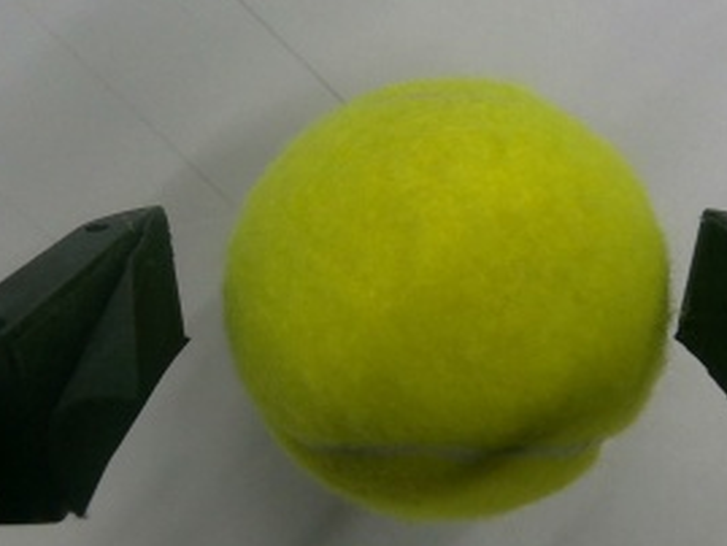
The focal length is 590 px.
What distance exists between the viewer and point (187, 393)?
0.420 feet

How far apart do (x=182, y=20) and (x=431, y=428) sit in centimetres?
9.7

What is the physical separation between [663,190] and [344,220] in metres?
0.09

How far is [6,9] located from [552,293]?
0.387 feet

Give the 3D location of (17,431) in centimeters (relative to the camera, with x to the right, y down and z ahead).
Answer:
(-3.7, 1.7, 6.5)

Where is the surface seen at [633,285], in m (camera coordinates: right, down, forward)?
(0.033, 0.001, 0.069)

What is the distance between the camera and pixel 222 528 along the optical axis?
0.13 meters

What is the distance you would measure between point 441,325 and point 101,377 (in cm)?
4.1

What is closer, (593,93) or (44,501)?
(44,501)

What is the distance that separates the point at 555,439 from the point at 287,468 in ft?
0.26

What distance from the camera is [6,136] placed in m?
0.12

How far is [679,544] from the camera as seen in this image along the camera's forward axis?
13.7cm

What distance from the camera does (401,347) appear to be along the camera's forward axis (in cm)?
6.5

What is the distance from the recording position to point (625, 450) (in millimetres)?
134

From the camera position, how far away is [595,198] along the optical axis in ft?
0.22

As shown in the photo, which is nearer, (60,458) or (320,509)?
(60,458)

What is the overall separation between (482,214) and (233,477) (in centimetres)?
9.3

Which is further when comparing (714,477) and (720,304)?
(714,477)

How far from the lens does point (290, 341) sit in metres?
0.07

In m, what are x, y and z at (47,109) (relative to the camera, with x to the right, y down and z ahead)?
(-0.062, -0.033, 0.121)

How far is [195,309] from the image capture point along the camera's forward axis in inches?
4.97
